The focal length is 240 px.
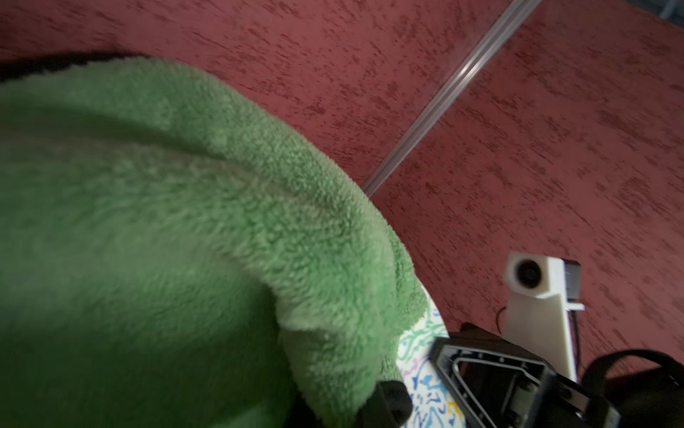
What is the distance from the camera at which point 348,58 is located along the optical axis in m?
0.405

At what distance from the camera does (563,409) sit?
156mm

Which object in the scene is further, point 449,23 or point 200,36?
point 449,23

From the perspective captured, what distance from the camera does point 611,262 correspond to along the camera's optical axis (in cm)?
48.0

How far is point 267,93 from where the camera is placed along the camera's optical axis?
374 millimetres

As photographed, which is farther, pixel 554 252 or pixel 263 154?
pixel 554 252

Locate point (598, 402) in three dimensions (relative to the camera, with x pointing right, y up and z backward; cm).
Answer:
(16.1, -11.1, -14.8)

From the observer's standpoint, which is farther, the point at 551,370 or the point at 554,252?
the point at 554,252

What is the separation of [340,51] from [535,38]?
49.0 cm

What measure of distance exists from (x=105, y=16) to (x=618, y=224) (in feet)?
2.747

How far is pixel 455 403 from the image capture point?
0.529 ft

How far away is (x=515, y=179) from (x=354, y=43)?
18.79 inches

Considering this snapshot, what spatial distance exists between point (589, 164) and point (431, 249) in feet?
1.236

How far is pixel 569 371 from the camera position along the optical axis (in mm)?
172

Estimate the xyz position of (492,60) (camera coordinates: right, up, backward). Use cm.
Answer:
(38.3, 35.5, -59.7)

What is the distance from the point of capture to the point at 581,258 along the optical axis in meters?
0.508

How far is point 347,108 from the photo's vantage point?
49.7cm

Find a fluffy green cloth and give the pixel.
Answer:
(184, 241)
